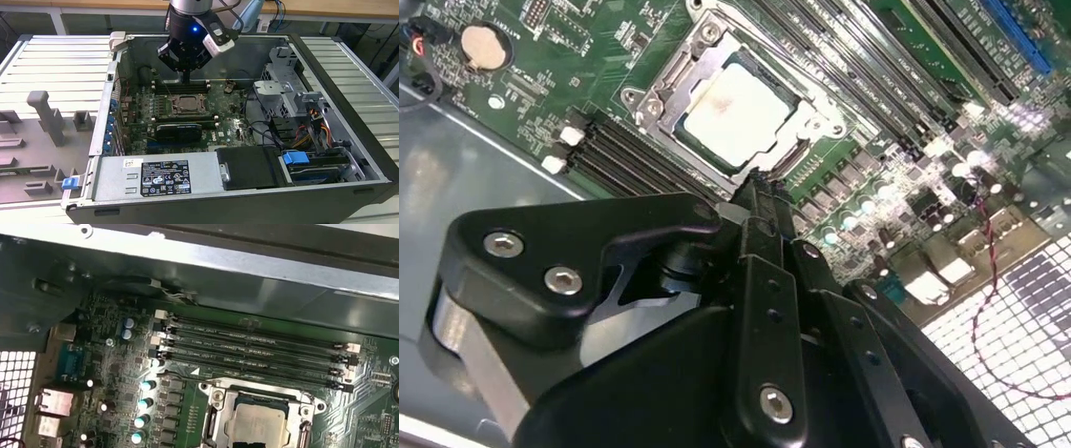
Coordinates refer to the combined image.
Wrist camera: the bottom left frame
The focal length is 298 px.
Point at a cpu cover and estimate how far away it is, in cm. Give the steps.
Location: (217, 416)
Endpoints: (203, 425), (310, 443)
Apparent span = sqrt((310 - 203)^2 + (443 - 425)^2) = 109 px
Actual span ≈ 8.4 cm
Depth = focal length * actual span / apparent span = 298 * 8.4 / 109 = 23.0 cm
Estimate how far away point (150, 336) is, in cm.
23.9
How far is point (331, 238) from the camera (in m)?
0.090
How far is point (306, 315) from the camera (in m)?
0.208
